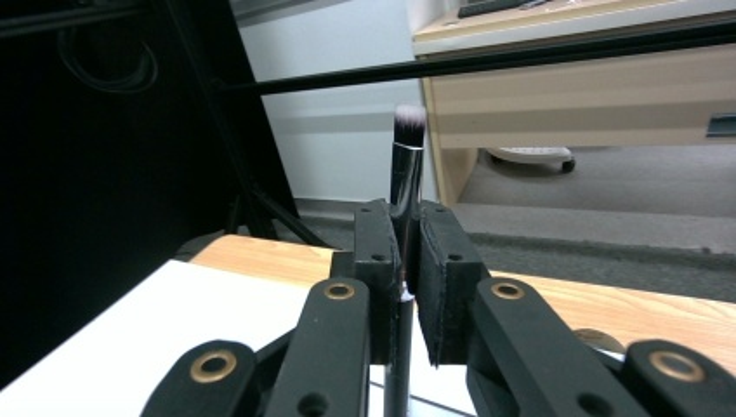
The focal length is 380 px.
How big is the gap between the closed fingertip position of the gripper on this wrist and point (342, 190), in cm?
159.7

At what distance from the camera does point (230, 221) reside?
5.310ft

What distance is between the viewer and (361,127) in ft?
4.89

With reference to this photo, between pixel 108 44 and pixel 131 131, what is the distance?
0.28 m

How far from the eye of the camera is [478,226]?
4.845ft

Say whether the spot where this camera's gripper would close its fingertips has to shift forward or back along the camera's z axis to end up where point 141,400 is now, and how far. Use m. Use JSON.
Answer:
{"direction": "forward", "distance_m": 0.242}

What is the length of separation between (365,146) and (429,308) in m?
1.47

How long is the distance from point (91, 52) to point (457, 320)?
1490mm

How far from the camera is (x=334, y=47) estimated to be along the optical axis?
1.35 metres

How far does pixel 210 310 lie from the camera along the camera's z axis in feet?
1.47

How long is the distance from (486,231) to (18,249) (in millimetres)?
1483

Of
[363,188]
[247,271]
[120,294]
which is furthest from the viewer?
[363,188]

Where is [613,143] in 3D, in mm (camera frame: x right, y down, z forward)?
(768, -202, 1168)

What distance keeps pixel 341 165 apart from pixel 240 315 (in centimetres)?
124.3

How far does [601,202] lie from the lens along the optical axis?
144.0cm

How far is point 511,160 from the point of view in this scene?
174.8 centimetres

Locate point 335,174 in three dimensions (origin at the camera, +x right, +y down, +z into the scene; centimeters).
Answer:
(-13.7, -14.8, 166.9)

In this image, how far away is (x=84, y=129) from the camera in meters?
1.17

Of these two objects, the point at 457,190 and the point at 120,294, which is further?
the point at 457,190

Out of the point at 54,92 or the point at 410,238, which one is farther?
the point at 54,92

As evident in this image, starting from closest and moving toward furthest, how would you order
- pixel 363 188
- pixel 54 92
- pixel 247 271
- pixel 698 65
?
pixel 247 271 < pixel 698 65 < pixel 54 92 < pixel 363 188

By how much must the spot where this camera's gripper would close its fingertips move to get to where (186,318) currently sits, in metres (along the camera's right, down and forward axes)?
(-0.221, 0.124, 0.330)

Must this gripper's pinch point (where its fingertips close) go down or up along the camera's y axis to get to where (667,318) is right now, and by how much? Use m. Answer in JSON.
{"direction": "down", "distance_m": 0.091}

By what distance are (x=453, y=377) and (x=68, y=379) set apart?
415 mm

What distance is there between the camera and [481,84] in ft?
4.07

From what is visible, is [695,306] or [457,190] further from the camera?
[457,190]

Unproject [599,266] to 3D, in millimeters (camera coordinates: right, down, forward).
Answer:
(729, 183, 1175)
